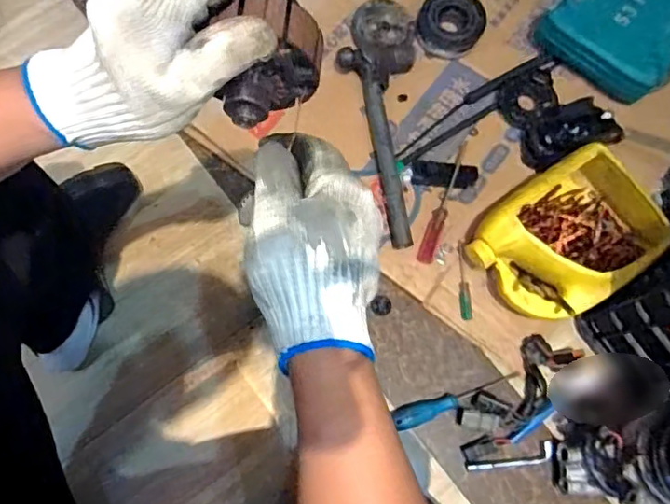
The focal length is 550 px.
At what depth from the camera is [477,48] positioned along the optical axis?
954 mm

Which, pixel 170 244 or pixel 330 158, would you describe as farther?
pixel 170 244

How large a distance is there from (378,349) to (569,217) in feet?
1.095

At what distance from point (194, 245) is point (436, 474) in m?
0.479

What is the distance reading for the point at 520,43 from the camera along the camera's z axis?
96.4cm

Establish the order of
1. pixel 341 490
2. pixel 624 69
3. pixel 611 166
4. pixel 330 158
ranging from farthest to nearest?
pixel 624 69
pixel 611 166
pixel 330 158
pixel 341 490

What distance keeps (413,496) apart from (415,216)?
2.024ft

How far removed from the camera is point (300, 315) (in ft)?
0.918

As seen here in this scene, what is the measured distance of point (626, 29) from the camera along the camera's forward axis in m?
0.918

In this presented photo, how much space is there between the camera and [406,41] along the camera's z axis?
0.945 meters

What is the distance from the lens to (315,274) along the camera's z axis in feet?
0.926

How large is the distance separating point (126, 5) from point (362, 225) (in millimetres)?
162

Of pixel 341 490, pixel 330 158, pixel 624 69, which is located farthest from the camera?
pixel 624 69

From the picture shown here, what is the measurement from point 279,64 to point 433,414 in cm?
57.7

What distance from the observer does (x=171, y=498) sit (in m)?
0.715

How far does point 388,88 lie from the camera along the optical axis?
0.910 metres

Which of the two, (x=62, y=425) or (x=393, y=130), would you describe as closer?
(x=62, y=425)

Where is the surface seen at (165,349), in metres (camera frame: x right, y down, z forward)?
(-0.245, 0.141, 0.769)

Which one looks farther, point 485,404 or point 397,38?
point 397,38

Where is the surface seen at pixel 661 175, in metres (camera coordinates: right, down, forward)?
(0.498, -0.114, 0.904)

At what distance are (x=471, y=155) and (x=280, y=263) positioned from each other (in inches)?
26.05

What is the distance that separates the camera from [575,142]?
85.8cm

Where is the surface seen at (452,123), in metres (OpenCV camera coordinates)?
(0.183, -0.201, 0.907)
